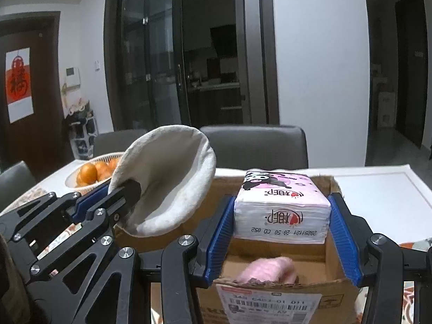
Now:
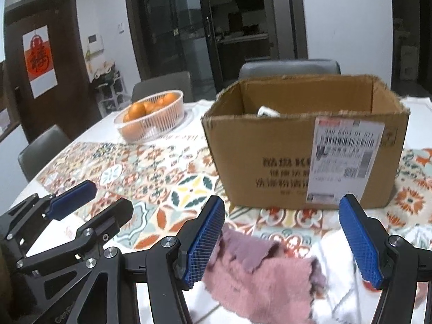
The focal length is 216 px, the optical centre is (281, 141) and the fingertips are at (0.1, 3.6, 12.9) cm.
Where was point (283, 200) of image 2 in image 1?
out of view
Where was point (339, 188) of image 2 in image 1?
out of view
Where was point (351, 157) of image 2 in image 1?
[276, 315]
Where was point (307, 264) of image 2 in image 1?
out of view
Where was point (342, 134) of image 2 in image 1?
[258, 300]
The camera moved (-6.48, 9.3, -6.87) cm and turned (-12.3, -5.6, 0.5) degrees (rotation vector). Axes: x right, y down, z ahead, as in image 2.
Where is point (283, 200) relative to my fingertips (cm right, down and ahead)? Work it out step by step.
In image 1: out of view, so can't triangulate
Estimated depth ≈ 28.4 cm
Right of the camera ≈ 0.3 cm
Down from the camera ≈ 8.0 cm
From the fingertips = (right, down, depth) − fingertips = (0.3, 8.0, 28.4) − (0.1, 3.6, 12.9) = (0.2, 4.4, 15.5) cm
Between the fingers? no
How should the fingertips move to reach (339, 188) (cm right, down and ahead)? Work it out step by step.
In image 1: out of view, so can't triangulate
Estimated depth ≈ 25.8 cm
Right of the camera ≈ 7.2 cm
Down from the camera ≈ 5.8 cm
From the fingertips = (right, down, depth) − fingertips = (7.2, 5.8, 25.8) − (0.1, 3.6, 12.9) = (7.1, 2.2, 12.9) cm
Between the fingers? no
